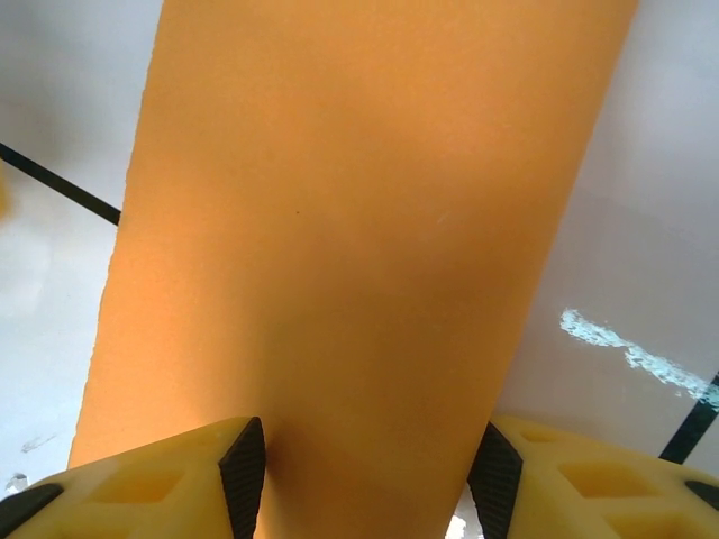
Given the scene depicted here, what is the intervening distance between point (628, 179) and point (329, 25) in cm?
6.2

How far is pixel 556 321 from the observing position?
0.282ft

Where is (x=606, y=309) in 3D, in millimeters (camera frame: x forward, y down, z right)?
(83, 7, 47)

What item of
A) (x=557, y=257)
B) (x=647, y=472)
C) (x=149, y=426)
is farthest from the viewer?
(x=149, y=426)

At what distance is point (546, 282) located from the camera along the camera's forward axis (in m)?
0.086

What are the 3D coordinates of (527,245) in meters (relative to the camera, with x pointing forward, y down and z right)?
(0.079, -0.005, 0.030)

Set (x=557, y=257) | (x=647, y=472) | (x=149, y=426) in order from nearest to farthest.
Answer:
(x=647, y=472) < (x=557, y=257) < (x=149, y=426)

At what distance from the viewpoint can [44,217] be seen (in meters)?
0.117

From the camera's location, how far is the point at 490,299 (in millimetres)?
81

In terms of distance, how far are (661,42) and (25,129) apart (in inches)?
5.77

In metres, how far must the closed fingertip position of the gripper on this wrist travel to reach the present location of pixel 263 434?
0.023

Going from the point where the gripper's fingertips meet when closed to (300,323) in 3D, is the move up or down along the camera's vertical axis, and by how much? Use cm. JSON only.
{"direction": "up", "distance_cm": 2.4}

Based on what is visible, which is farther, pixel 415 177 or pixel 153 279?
pixel 153 279

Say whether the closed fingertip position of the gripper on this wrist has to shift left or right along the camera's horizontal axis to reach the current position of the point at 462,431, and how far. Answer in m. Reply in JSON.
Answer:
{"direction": "right", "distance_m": 0.018}

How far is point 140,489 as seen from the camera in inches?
2.77

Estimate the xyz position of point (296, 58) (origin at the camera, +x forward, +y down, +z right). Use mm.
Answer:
(86, -42, -12)

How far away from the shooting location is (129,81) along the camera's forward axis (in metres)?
0.106

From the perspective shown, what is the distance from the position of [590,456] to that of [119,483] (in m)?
0.074

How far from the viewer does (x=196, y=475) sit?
6.6cm

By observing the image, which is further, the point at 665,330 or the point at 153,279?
the point at 153,279

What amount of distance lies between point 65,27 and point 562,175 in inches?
4.81

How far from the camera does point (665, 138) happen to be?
78 millimetres

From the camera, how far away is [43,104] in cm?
11.4

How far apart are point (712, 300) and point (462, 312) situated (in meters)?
0.044

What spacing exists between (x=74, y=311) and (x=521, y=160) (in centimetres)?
11.6

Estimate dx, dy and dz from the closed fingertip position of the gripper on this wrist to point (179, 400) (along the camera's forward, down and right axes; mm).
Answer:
(9, -5, -44)

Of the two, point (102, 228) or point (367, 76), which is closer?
point (367, 76)
